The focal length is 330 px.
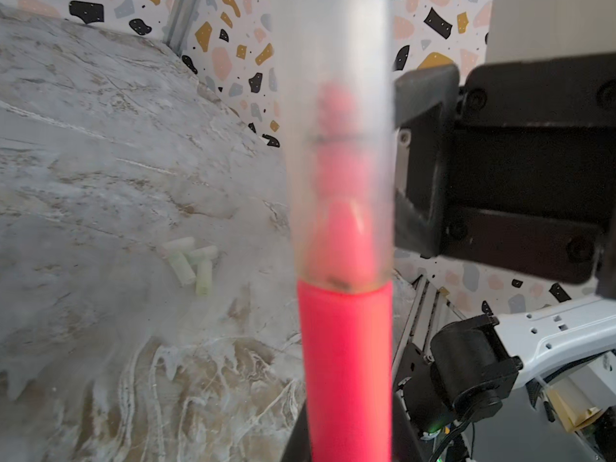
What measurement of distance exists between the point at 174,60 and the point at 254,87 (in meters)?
0.156

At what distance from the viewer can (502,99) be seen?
108 millimetres

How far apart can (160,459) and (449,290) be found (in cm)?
58.1

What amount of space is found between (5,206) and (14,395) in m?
0.164

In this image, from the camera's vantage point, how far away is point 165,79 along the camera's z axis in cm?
63.5

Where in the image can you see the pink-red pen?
(344, 378)

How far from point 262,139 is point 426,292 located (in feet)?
1.520

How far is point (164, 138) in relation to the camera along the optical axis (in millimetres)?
517

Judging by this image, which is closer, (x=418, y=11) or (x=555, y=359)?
(x=555, y=359)

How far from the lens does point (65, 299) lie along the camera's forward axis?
0.304m

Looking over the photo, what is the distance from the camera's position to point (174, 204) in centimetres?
44.1

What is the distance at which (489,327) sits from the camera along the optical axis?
0.338m

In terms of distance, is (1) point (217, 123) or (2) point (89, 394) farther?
(1) point (217, 123)

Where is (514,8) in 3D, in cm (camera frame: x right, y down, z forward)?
(7.7, -7.8, 11.1)

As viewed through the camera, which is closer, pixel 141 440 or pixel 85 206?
pixel 141 440

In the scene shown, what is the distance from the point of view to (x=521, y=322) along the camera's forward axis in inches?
13.06

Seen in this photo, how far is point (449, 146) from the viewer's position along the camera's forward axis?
0.122 meters

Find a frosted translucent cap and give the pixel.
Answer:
(333, 125)

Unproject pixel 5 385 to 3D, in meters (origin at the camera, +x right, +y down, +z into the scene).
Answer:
(-0.196, 0.095, 0.250)
